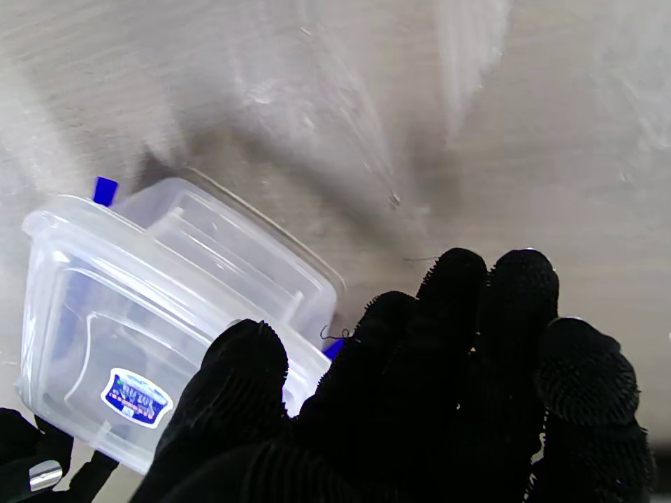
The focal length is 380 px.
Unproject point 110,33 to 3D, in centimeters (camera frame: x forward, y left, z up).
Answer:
(18.2, 10.1, 9.8)

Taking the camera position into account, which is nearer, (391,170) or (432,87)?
(432,87)

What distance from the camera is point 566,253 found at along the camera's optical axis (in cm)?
17.9

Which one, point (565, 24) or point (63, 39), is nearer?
point (565, 24)

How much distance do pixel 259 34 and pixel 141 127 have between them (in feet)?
0.276

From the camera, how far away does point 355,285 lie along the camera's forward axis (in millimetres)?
227

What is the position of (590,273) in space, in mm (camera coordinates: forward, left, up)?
(181, -126, -11)

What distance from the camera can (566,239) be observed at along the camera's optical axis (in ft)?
0.574

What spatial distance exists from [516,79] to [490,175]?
1.55 inches

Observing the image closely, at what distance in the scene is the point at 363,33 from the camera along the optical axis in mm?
152

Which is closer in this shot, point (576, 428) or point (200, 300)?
point (576, 428)

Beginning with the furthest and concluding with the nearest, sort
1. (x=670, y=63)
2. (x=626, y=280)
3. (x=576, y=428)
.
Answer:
1. (x=626, y=280)
2. (x=670, y=63)
3. (x=576, y=428)

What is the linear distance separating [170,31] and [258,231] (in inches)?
3.98

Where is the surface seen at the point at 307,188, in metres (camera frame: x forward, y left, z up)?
(0.198, 0.014, 0.032)

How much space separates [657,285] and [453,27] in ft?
0.503

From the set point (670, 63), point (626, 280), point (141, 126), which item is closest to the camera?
point (670, 63)

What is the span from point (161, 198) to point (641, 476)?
220 mm

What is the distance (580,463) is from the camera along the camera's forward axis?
0.254 ft

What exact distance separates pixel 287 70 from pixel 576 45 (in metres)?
0.113

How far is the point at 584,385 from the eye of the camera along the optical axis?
0.264 ft

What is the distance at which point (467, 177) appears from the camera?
0.172m

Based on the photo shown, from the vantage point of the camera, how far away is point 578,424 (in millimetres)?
80

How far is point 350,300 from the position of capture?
235mm
